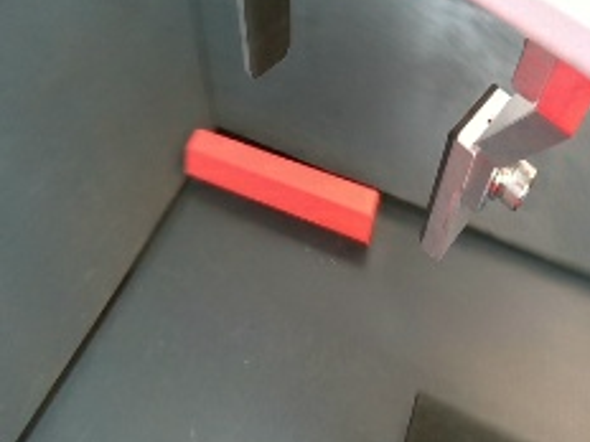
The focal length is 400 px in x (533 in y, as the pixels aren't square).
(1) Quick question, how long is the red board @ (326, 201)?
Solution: 14.8 cm
